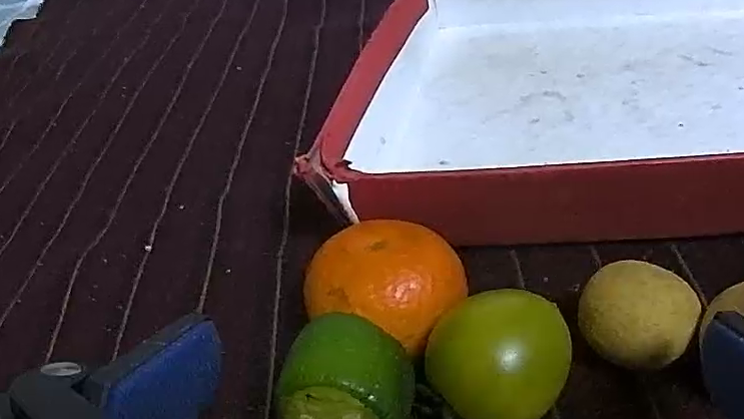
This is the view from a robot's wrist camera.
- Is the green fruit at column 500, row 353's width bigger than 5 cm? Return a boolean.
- false
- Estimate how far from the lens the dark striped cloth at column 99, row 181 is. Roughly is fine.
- Around 30 cm.
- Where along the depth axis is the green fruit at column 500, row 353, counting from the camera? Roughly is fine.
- 16 cm from the camera.
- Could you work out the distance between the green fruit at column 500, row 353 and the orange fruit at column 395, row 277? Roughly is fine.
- About 4 cm, straight-line.
